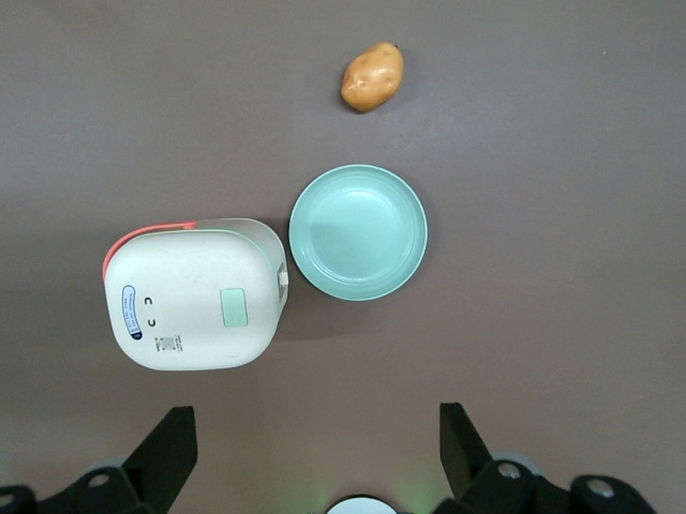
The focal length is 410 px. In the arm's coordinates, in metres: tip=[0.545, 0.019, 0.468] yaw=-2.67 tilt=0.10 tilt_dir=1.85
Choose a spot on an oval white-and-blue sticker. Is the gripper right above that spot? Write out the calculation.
Oval white-and-blue sticker: pixel (130, 313)
Where the gripper would land: (348, 222)
Offset right in the image ≈ -0.238 m
Offset up in the image ≈ -0.070 m
Image right, in the arm's axes = (cos(yaw), sin(yaw)) = (cos(-2.67), sin(-2.67)) = (-0.891, -0.454)
Image up, in the arm's axes = (-sin(yaw), cos(yaw)) = (0.454, -0.891)
Move = offset right × image right + offset up × image up = -0.238 × (-0.891, -0.454) + (-0.070) × (0.454, -0.891) = (0.180, 0.170) m
Target = tip + move = (0.545, 0.019) + (0.180, 0.170) = (0.725, 0.189) m
Distance to move = √(0.180² + 0.170²) = 0.248 m
Lined up (within 0.02 m)? 0.248 ≥ 0.02, so no
